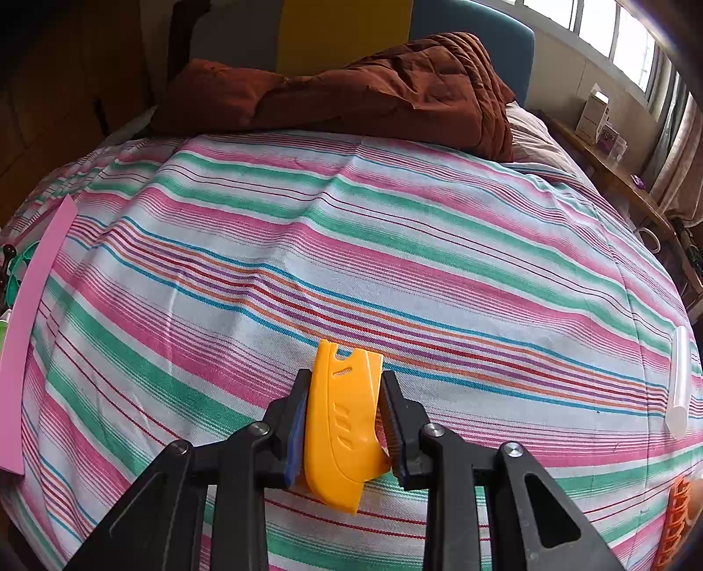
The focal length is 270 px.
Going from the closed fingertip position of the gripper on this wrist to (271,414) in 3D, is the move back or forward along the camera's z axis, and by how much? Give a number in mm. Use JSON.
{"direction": "back", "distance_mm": 41}

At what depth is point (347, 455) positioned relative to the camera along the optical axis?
0.287 feet

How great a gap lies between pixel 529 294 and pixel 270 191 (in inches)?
8.14

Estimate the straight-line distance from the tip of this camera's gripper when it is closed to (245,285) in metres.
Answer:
0.08

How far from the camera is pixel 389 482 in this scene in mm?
97

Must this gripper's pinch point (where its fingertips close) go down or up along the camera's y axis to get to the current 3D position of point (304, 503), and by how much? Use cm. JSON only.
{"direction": "down", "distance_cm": 4.6}

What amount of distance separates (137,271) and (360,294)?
0.500 feet

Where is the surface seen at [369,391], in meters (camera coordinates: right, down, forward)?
(0.009, 0.033, 0.100)

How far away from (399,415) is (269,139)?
28.9 cm

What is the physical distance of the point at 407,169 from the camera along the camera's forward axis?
0.22m

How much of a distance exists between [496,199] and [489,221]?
4.2cm

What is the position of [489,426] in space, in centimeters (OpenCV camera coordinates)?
(7.2, 6.0, 11.1)

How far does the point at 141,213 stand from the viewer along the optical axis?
0.17 metres

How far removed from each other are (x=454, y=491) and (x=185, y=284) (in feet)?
0.54

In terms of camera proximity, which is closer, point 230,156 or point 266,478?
point 266,478

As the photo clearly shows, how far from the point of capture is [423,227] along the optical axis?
0.18 m

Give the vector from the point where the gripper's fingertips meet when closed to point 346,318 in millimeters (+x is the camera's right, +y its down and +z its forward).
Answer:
(0, -31, 10)

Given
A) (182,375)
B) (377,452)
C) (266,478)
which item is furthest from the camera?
(182,375)

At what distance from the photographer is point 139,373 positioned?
0.362 feet

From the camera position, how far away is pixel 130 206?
0.17 m

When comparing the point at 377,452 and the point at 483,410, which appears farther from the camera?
the point at 483,410

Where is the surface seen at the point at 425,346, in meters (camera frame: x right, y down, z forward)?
(0.041, 0.021, 0.134)

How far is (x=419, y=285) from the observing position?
0.505 feet

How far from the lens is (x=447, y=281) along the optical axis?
157 mm

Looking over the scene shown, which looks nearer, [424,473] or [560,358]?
[424,473]

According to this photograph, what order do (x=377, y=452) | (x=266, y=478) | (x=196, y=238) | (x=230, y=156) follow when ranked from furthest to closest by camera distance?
(x=230, y=156), (x=196, y=238), (x=377, y=452), (x=266, y=478)

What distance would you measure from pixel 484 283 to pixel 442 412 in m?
0.09
